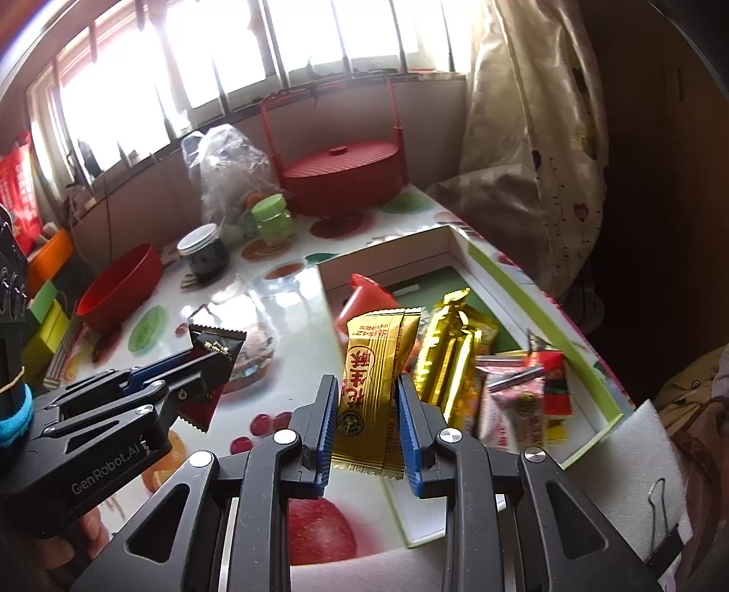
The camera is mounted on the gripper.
Along the viewing direction, how far away is the spot @ (365, 296)? Answer in cm. Number only. 22.1
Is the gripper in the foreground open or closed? It is partly closed, with its jaws pinching a wrapped item.
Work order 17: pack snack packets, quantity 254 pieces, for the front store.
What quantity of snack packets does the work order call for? 254 pieces
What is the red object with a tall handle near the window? It is a red lidded basket or container with a tall carrying handle.
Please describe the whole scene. Black grippers are working over a table with a fruit-patterned covering, beside an open box of wrapped snacks. Jars, a plastic bag and red containers sit further back, near a bright window with bars. A pale patterned curtain hangs on the right.
Distance of the point at (248, 378) from the lens? Answer in cm. Number only. 22.9
